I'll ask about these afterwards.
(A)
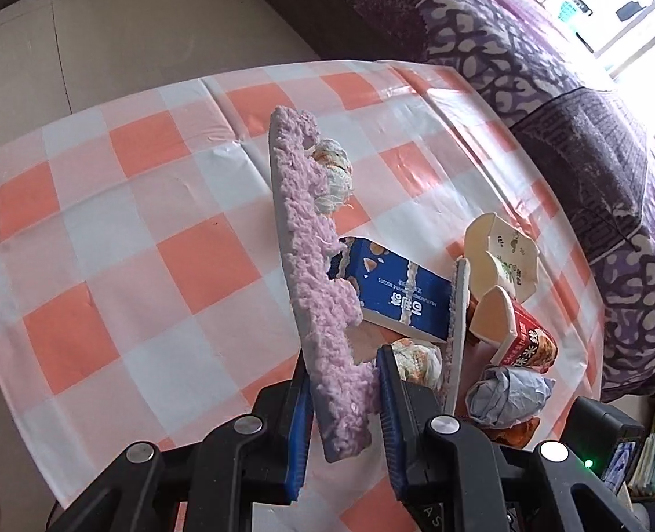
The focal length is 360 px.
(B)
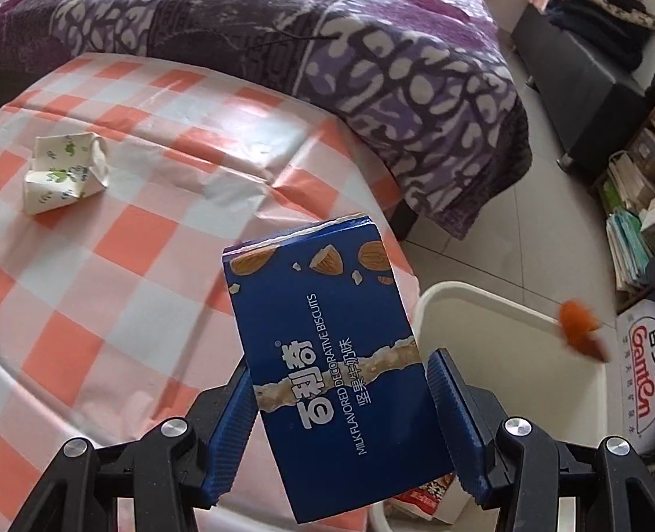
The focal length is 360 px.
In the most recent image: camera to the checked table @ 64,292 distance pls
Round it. 9 in
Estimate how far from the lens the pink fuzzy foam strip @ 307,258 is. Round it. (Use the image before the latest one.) 4 in
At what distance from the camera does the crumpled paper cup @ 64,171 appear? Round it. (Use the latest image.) 10 in
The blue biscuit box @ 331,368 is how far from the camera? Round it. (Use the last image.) 4 in
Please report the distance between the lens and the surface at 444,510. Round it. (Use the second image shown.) 14 in
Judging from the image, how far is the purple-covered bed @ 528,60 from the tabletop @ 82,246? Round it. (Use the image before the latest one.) 26 in
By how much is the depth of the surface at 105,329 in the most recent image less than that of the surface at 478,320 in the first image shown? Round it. 2 in
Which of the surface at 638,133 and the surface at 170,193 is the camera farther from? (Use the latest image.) the surface at 638,133
